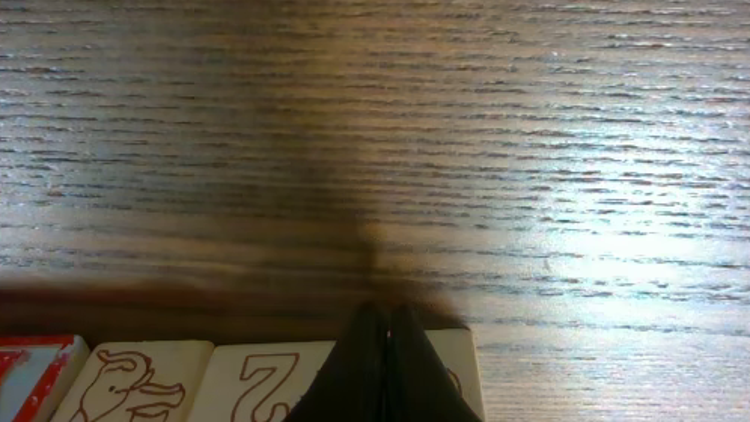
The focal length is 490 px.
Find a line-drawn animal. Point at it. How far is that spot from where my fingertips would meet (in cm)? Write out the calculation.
Where the fingertips would meet: at (381, 329), depth ≈ 9.5 cm
Line-drawn animal: at (124, 394), depth ≈ 10.3 cm
Ahead = object depth - fingertip depth = 10.3 - 9.5 = 0.8 cm
Right of the fingertips ≈ -5.5 cm
Down from the fingertips ≈ 1.7 cm
Total distance = √(ahead² + right² + down²) = √(0.8² + (-5.5)² + 1.7²) = 5.8 cm
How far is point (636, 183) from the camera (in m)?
0.089
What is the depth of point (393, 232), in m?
0.096
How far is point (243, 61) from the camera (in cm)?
7.9
